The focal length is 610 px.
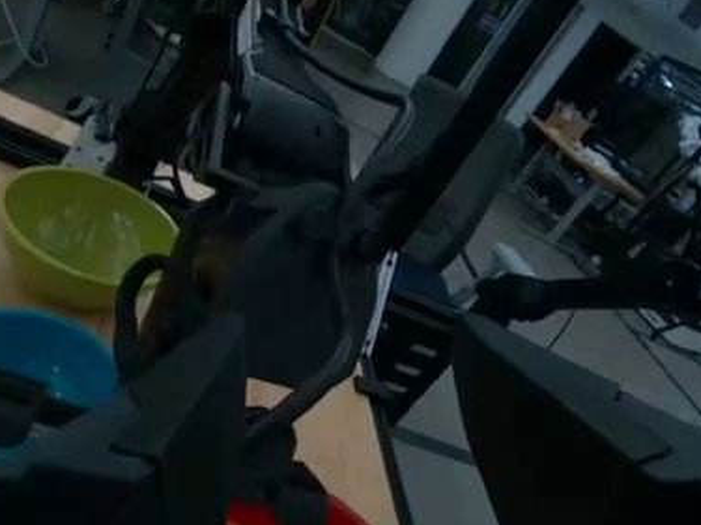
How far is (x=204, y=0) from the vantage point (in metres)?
0.47

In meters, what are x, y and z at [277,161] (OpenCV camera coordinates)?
(-0.036, -0.049, 0.289)

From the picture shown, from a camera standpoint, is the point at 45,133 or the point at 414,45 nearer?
the point at 45,133

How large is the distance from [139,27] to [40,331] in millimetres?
2986

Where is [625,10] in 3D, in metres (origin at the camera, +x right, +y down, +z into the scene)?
(2.261, -2.087, 5.061)

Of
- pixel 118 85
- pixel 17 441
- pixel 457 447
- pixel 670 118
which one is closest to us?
pixel 17 441

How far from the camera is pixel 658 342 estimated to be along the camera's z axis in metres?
4.04

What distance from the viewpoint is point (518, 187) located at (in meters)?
4.49

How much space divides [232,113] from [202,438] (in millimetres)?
230

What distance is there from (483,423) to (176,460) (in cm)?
5.0

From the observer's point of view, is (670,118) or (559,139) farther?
(670,118)

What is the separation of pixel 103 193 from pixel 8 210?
0.380 feet

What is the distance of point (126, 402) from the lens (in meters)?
0.07

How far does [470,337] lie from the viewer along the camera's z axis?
3.92 inches

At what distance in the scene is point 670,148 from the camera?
432.9 cm

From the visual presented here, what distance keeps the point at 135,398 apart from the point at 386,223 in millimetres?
763

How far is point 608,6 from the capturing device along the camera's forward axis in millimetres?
5097

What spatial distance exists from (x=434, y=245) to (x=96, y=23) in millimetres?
2928

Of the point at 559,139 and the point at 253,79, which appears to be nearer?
the point at 253,79

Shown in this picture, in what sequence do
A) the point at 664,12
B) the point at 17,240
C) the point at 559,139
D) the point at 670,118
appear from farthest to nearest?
the point at 664,12, the point at 670,118, the point at 559,139, the point at 17,240

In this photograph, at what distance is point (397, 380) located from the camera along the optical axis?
987 millimetres

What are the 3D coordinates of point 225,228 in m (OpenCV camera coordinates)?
(-0.049, -0.013, 0.234)

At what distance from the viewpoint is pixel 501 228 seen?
395.2 cm
